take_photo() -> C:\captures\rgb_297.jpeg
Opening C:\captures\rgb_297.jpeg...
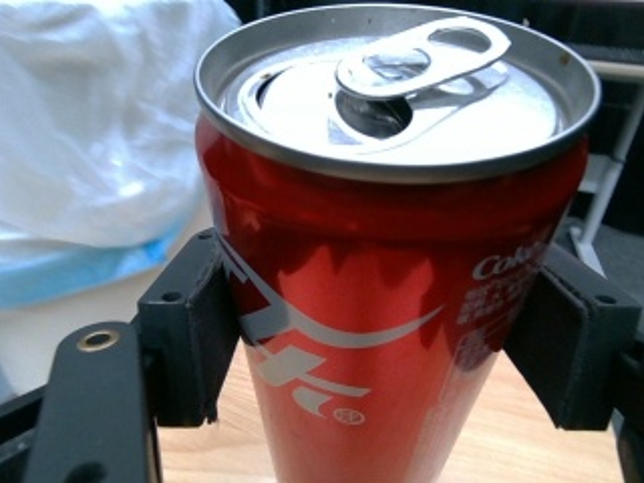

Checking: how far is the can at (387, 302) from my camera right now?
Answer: approximately 0.063 m
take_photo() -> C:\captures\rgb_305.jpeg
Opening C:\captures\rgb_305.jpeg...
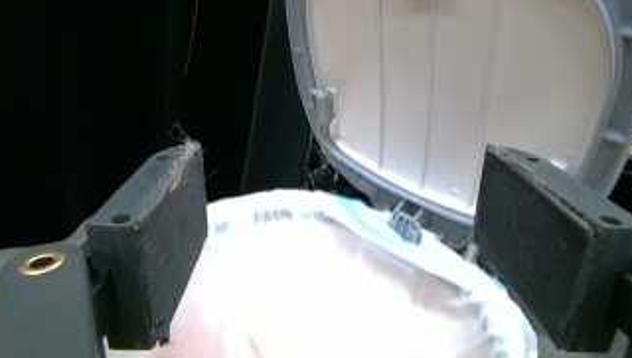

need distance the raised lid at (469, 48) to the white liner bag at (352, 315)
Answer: approximately 0.188 m
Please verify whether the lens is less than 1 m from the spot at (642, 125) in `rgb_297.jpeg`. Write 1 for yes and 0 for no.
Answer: 0
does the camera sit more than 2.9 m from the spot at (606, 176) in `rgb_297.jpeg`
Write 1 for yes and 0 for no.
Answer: 0
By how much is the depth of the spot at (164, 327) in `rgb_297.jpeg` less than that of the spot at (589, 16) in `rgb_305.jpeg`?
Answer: 0.095 m
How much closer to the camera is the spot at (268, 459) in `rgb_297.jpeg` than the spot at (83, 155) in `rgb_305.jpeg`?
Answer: 1.039 m
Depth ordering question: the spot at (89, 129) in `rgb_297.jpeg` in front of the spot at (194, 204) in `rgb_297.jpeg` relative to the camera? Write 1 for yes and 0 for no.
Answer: 1
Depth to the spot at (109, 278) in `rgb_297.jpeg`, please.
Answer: approximately 0.251 m
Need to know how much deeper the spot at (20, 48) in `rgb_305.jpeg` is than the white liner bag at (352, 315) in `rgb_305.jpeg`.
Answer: approximately 0.742 m
